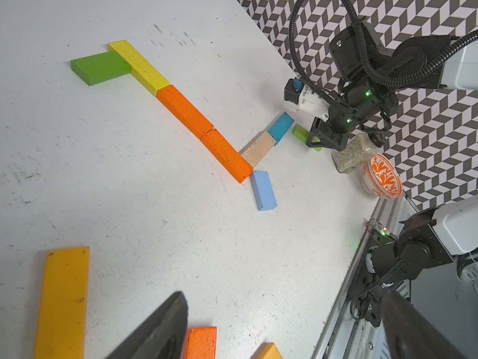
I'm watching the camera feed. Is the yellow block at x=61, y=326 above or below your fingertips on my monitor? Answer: below
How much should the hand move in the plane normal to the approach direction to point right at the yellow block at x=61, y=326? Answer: 17.1 centimetres left, 10.6 centimetres down
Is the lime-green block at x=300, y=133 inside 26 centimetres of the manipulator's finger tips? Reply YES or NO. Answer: NO
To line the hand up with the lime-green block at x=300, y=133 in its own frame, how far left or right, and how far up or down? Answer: 6.3 centimetres right, 9.2 centimetres down
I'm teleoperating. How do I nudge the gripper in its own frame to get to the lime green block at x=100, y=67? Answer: 22.9 centimetres left, 5.4 centimetres up, 26.7 centimetres forward
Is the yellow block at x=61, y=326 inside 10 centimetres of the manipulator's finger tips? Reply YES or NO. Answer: NO
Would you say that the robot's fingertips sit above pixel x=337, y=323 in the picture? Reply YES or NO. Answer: YES
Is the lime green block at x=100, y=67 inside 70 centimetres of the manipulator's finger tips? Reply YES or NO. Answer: YES
